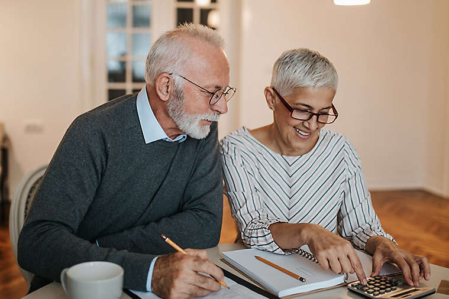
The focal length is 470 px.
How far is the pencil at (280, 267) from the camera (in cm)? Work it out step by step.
Edge pixels: (254, 256), (305, 281)
Physical size across the view: about 15.1 cm
Apparent size = sqrt((305 - 254)^2 + (281 - 256)^2) = 57 px
Depth = focal length * physical size / apparent size = 470 * 15.1 / 57 = 124.5 cm
